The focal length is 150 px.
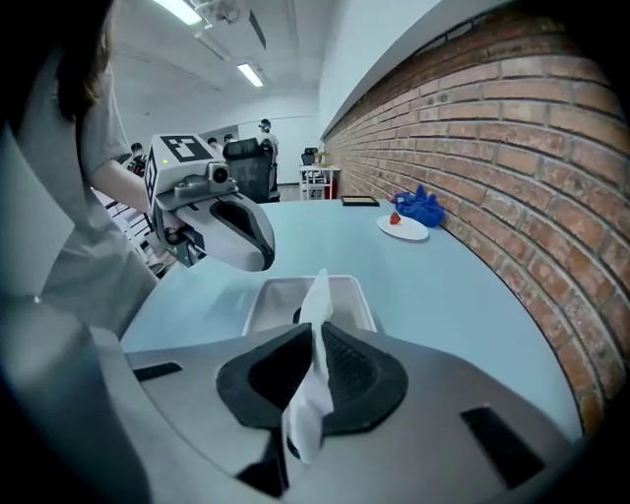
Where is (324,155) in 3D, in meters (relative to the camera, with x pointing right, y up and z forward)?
(0.104, 1.565, 2.149)

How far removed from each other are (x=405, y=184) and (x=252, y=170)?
49.43 inches

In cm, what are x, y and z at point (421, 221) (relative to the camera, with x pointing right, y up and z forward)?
(34.2, 9.9, 42.8)

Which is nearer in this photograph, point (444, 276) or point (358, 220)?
point (444, 276)

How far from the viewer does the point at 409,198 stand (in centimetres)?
50.7

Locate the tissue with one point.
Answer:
(315, 300)

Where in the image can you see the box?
(286, 296)

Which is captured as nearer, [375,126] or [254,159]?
[375,126]

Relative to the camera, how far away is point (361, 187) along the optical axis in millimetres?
1209

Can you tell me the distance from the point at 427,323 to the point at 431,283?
0.094 m

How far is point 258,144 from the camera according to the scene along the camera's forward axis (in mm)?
1092

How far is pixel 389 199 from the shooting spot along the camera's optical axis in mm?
627

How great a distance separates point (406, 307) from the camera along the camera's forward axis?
202 millimetres

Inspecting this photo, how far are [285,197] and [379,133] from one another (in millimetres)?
2871

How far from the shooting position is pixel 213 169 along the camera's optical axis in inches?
5.27

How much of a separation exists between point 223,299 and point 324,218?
36.9 centimetres

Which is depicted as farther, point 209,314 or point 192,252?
point 209,314

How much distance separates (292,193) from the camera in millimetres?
3592

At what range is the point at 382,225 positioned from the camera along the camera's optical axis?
0.411 m
